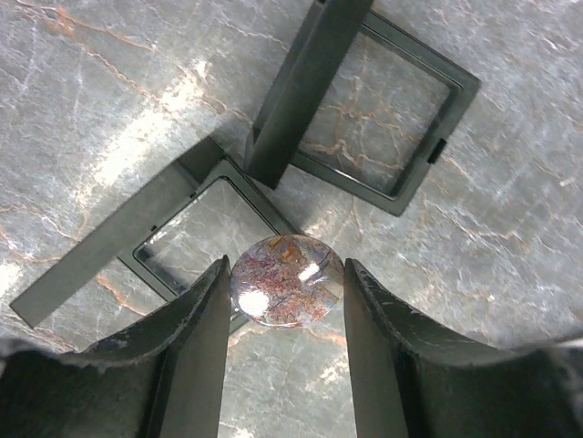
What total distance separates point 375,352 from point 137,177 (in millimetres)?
135

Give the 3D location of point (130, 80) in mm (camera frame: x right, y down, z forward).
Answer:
(-67, -58, 164)

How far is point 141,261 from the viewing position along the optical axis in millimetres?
187

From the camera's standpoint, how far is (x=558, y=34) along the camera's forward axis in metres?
0.175

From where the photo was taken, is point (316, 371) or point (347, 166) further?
point (316, 371)

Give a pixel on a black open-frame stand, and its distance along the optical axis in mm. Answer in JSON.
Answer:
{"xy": [376, 119], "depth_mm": 179}

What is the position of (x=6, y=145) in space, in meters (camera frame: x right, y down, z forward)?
(-0.122, -0.031, 0.167)

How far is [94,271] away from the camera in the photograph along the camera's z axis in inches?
7.34

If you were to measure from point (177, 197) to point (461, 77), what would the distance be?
0.136 meters

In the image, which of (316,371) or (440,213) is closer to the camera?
(440,213)

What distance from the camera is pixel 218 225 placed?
18.7cm

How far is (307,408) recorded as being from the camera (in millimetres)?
230

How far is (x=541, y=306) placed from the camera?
0.731 ft

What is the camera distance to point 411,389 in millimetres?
63

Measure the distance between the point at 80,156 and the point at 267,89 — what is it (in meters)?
0.087

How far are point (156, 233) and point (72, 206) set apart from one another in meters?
0.039

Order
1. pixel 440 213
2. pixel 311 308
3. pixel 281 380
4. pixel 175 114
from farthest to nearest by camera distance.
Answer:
pixel 281 380 → pixel 440 213 → pixel 175 114 → pixel 311 308

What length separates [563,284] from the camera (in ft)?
0.719

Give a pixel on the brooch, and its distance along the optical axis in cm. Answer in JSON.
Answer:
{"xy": [286, 280], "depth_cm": 14.6}
